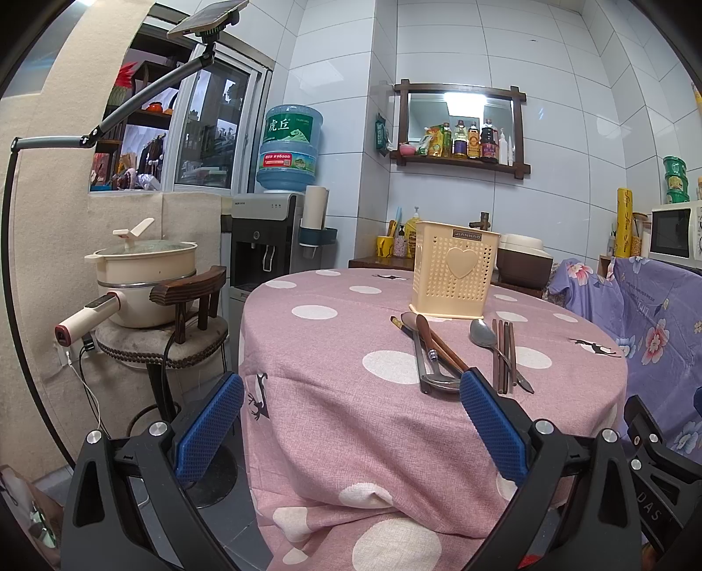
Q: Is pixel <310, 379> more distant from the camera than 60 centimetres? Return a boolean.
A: False
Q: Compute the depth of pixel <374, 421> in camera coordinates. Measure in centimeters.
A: 19.1 centimetres
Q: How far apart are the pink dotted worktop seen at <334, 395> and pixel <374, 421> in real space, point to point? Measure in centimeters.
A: 4.1 centimetres
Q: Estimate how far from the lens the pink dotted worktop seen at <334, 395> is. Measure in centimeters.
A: 21.4 centimetres
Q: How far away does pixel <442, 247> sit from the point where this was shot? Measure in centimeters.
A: 40.7 centimetres
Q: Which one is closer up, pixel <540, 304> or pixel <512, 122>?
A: Pixel <540, 304>
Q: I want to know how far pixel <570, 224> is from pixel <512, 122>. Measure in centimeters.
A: 63.9 centimetres
